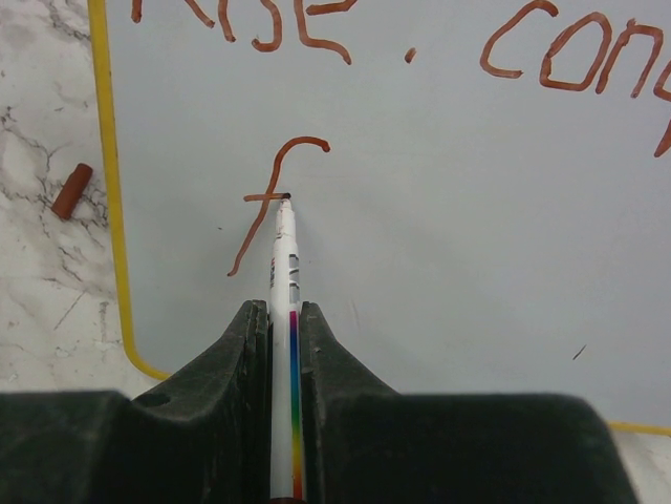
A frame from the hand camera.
Comparing the point at <474, 214> with the point at <611, 412>, the nearer to the camera is the point at <474, 214>.
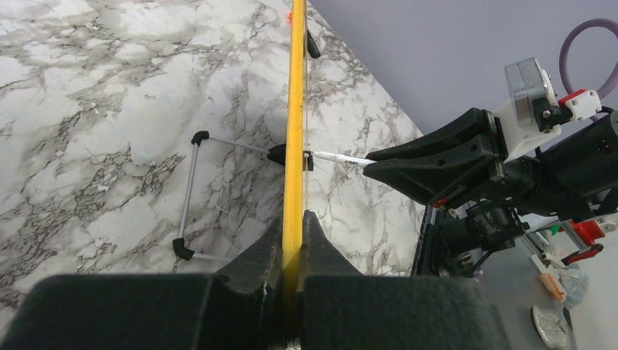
Comparing the point at <401, 138> with the point at <221, 216>, the nearer to the camera is the point at <221, 216>.
